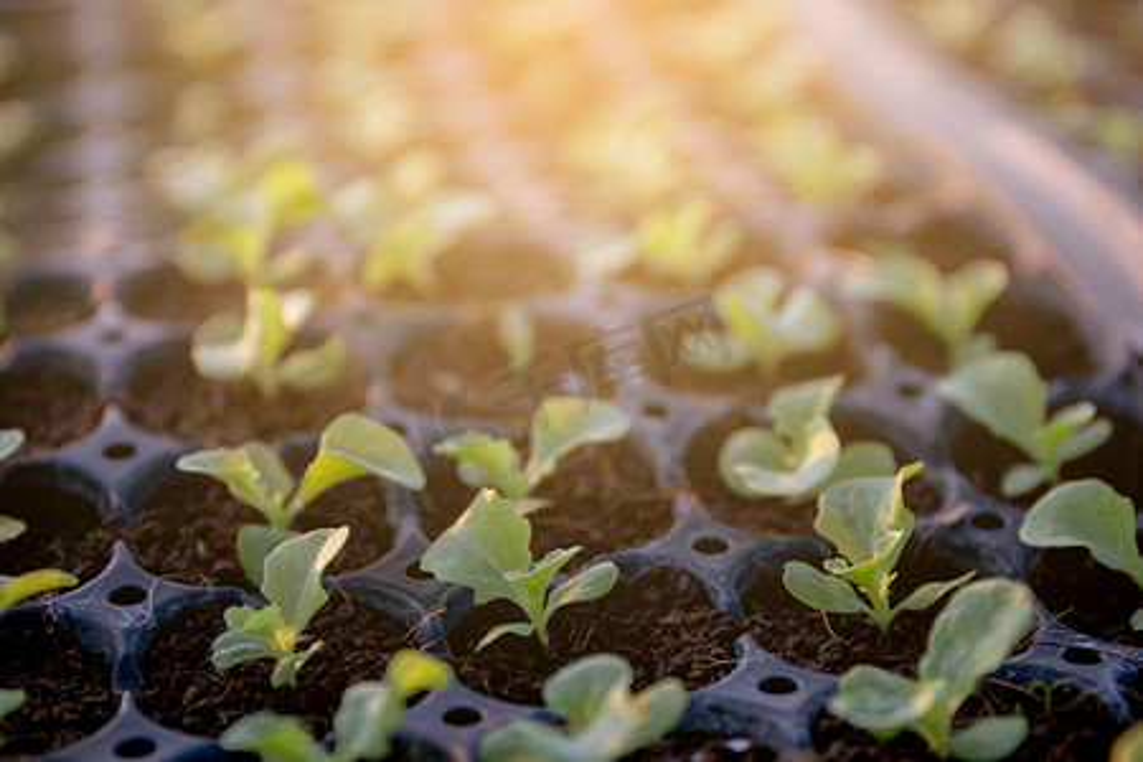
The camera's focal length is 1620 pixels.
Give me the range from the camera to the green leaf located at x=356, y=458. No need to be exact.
Close to 236mm.

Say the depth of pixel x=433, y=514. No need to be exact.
Estimated at 261mm.

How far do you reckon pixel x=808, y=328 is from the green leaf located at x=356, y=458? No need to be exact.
It comes to 91mm.

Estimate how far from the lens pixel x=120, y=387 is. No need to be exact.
Pixel x=120, y=387 sits about 289mm away.

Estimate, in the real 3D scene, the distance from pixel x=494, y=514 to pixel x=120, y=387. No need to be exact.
Straight line: 94mm.

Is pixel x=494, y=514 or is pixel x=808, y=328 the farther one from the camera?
Probably pixel x=808, y=328.

